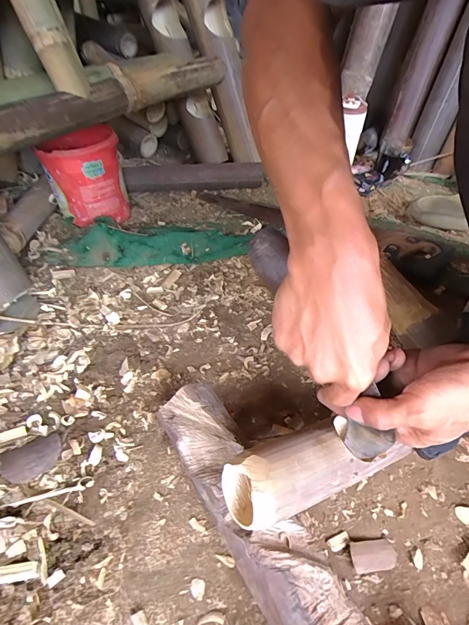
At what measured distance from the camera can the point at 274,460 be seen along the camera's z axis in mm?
295

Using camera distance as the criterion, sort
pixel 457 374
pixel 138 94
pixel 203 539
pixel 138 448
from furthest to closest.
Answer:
pixel 138 94, pixel 138 448, pixel 203 539, pixel 457 374

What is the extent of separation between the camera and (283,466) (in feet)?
0.962

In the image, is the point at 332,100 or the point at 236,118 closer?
the point at 332,100

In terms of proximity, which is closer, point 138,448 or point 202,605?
point 202,605

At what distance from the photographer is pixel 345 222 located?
0.233 m

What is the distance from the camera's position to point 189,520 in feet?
1.178

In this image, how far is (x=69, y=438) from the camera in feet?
1.346

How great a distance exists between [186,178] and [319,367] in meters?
0.635

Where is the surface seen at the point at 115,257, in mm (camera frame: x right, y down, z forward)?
(-205, -95, 607)

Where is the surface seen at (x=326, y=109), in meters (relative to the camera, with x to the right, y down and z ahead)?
(0.065, -0.144, 0.250)

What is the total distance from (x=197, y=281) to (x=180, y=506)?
348 mm

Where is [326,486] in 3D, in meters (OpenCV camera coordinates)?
(0.079, 0.151, 0.305)

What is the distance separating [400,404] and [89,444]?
338 mm

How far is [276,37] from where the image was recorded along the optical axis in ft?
0.839

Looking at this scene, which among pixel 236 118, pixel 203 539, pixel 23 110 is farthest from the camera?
pixel 236 118

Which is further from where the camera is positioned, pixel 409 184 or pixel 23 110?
pixel 409 184

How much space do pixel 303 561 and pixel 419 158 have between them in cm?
95.8

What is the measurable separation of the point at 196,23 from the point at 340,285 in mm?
793

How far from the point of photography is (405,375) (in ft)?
0.970

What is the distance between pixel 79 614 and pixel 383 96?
3.932ft

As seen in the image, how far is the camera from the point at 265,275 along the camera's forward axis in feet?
0.954

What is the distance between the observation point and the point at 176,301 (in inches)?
22.50
